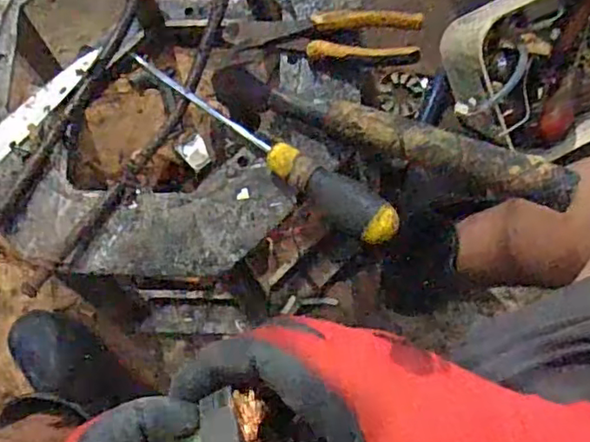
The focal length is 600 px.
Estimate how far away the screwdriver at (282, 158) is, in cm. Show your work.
Edge pixels: (134, 59), (398, 227)
Physical span parallel to the image plane ≈ 27.2 cm
Apparent span = √((398 - 134)² + (227 - 59)²) = 313 px
Distance from the camera = focal length × physical span / apparent span = 600 × 27.2 / 313 = 52.1 cm
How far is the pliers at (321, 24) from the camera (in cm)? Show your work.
Edge pixels: (224, 29), (420, 29)
Physical span parallel to the image plane ≈ 17.2 cm
Apparent span = 420 - 224 = 196 px
Distance from the camera = focal length × physical span / apparent span = 600 × 17.2 / 196 = 52.7 cm
